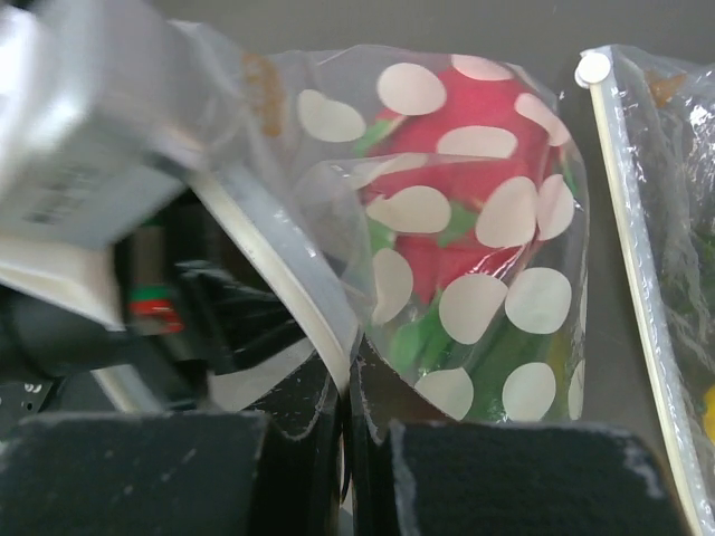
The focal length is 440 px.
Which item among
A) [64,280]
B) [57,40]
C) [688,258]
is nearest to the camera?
[57,40]

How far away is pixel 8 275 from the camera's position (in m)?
0.105

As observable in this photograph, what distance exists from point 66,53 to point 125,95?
0.010 meters

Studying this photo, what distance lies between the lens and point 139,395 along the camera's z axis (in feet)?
0.561

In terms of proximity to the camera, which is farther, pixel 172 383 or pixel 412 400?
pixel 172 383

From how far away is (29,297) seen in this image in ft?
0.443

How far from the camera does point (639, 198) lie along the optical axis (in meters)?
0.227

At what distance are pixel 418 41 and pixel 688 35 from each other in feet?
0.528

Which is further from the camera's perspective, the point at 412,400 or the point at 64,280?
the point at 64,280

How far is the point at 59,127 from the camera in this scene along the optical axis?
76mm

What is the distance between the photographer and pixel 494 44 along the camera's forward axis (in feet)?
0.948

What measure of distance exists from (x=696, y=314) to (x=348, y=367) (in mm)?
210

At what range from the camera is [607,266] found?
255 mm

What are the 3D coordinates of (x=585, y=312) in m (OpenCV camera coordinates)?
(0.133, 0.024, 0.253)

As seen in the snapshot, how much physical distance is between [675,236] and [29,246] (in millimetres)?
262

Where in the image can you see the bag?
(492, 324)

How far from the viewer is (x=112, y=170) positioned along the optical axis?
90 millimetres

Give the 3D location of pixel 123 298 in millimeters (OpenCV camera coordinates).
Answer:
(-67, 8, 125)
